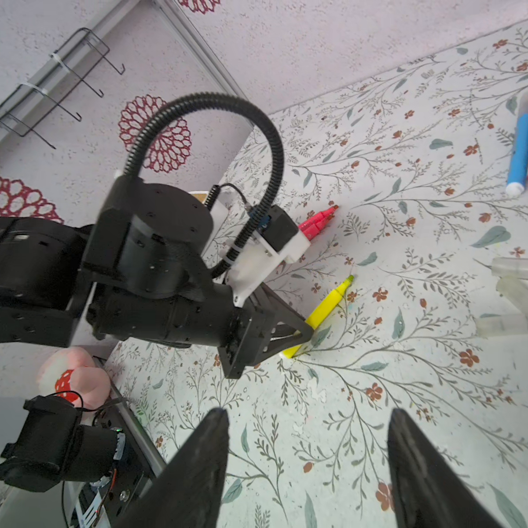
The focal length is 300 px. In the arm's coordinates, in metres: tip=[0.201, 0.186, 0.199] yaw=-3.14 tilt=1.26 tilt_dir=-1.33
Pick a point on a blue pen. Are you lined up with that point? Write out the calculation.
Blue pen: at (517, 177)
Spot straight below the gripper: (459, 480)
Error right in the image ≈ 0.131 m
Error up in the image ≈ 0.222 m
Image right, in the arm's axes = (cos(yaw), sin(yaw)) = (cos(-3.14), sin(-3.14)) = (-1.000, -0.002)
Image up, in the arm's axes = (-sin(yaw), cos(yaw)) = (0.002, -1.000)
Move = error right × image right + error up × image up = 0.131 × (-1.000, -0.002) + 0.222 × (0.002, -1.000) = (-0.131, -0.222) m
Goal = tip + move = (0.201, 0.186) + (-0.131, -0.222) = (0.070, -0.036) m
Distance to move = √((-0.131)² + (-0.222)²) = 0.258 m
Lined up (within 0.02 m)? 0.258 ≥ 0.02, so no
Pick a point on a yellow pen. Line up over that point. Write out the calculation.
Yellow pen: at (332, 299)
Spot straight below the gripper: (459, 480)
Error right in the image ≈ -0.086 m
Error up in the image ≈ 0.168 m
Image right, in the arm's axes = (cos(yaw), sin(yaw)) = (cos(-3.14), sin(-3.14)) = (-1.000, -0.002)
Image up, in the arm's axes = (-sin(yaw), cos(yaw)) = (0.002, -1.000)
Move = error right × image right + error up × image up = -0.086 × (-1.000, -0.002) + 0.168 × (0.002, -1.000) = (0.086, -0.168) m
Goal = tip + move = (0.201, 0.186) + (0.086, -0.168) = (0.287, 0.018) m
Distance to move = √(0.086² + (-0.168)²) = 0.189 m
Lined up before moving (within 0.02 m)? 0.189 ≥ 0.02, so no
